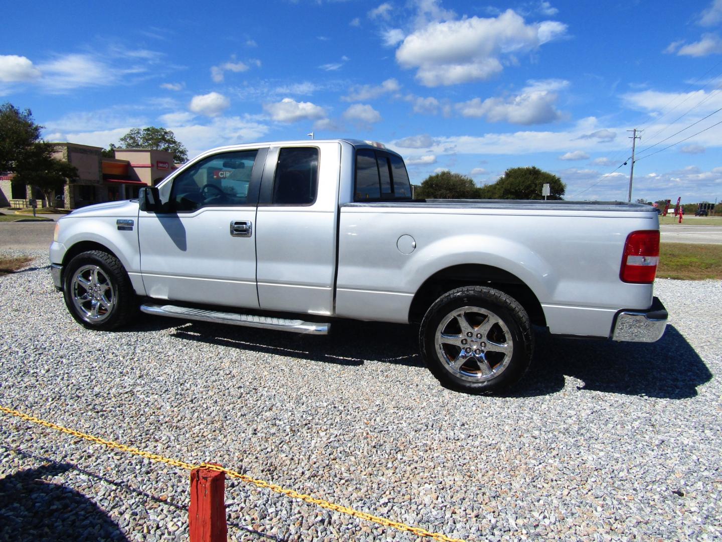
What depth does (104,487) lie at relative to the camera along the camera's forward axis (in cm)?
265

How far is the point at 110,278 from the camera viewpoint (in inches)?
207

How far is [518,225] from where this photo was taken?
3.73 metres

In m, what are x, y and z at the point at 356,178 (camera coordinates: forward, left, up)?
(4.52, 0.04, 0.85)

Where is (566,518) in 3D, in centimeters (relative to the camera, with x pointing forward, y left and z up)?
(250, -104, -125)

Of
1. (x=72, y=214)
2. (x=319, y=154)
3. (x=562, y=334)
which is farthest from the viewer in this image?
(x=72, y=214)

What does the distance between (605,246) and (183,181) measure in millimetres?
3914

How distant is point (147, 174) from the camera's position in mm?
53656

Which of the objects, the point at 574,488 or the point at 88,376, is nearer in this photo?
the point at 574,488

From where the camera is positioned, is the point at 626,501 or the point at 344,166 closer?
the point at 626,501

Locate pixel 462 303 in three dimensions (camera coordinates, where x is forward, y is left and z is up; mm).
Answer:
(3924, -803, -257)

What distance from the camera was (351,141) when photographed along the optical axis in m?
4.69

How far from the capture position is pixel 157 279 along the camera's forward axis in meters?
5.08

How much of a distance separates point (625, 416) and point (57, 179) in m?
43.4

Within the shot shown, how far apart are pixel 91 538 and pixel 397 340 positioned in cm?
357

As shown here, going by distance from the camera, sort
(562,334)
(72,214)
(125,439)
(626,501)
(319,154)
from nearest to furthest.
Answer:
(626,501)
(125,439)
(562,334)
(319,154)
(72,214)

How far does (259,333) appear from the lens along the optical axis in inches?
219

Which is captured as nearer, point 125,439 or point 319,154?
point 125,439

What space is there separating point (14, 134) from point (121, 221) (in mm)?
37619

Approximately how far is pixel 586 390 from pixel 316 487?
258 centimetres

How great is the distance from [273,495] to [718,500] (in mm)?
2389

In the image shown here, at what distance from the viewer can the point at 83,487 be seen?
2.65 metres

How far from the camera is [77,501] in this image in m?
2.55
